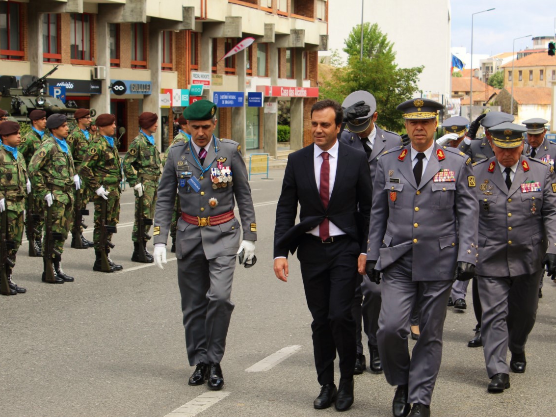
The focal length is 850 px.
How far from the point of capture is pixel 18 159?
10972mm

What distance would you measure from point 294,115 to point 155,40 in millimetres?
17883

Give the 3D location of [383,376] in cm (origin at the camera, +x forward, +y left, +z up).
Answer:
(685, -84, -134)

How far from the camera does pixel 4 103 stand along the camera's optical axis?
22917 mm

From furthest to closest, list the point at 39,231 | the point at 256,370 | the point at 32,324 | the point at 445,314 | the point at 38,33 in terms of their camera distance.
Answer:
the point at 38,33
the point at 39,231
the point at 32,324
the point at 256,370
the point at 445,314

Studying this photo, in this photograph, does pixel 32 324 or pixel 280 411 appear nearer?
pixel 280 411

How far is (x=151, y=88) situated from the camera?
130ft

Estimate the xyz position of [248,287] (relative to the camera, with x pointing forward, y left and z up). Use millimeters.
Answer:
(10612, 366, -984)

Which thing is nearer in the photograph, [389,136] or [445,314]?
[445,314]

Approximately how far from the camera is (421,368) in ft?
18.6

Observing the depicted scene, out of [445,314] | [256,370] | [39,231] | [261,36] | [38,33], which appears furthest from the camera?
[261,36]

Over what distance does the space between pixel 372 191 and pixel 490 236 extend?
4.55 feet

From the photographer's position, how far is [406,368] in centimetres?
581

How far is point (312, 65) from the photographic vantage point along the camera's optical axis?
5771 cm

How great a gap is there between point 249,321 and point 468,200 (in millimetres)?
3494

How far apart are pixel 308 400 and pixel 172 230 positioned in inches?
297

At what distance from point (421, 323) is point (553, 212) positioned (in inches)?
72.2

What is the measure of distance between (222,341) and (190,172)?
1.32m

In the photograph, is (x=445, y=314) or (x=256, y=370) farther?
(x=256, y=370)

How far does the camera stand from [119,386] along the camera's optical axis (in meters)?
6.42

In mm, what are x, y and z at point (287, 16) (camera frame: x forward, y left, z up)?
(52716, -575, 11853)

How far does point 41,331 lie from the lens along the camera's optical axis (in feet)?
27.0

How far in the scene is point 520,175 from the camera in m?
6.91
